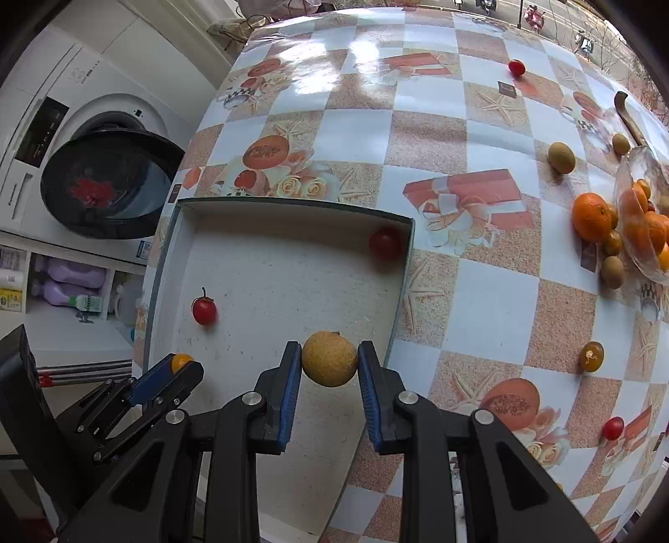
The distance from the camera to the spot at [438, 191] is 17 cm.
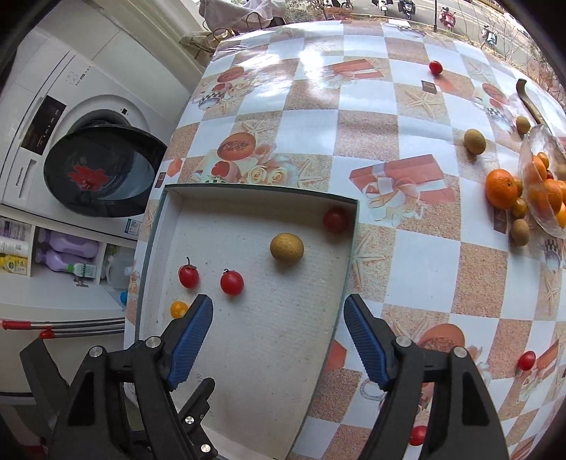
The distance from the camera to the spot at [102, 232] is 70 cm.
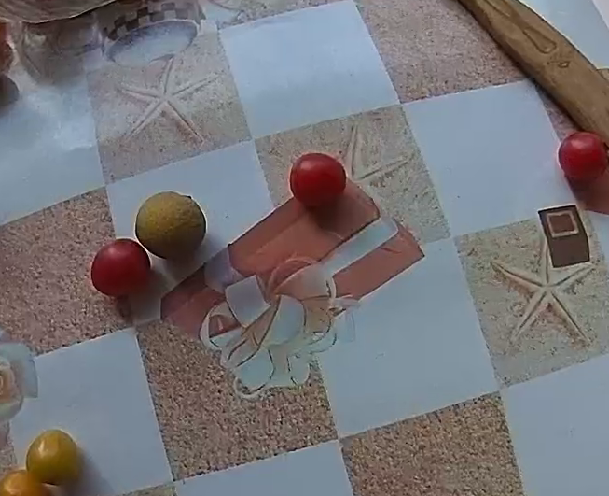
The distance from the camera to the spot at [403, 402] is 21 cm.
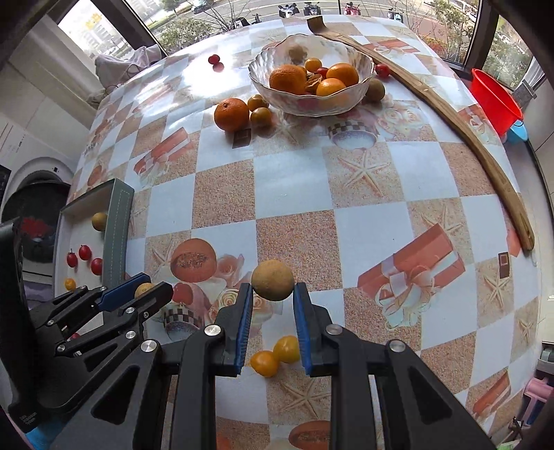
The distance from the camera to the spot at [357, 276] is 15 cm.
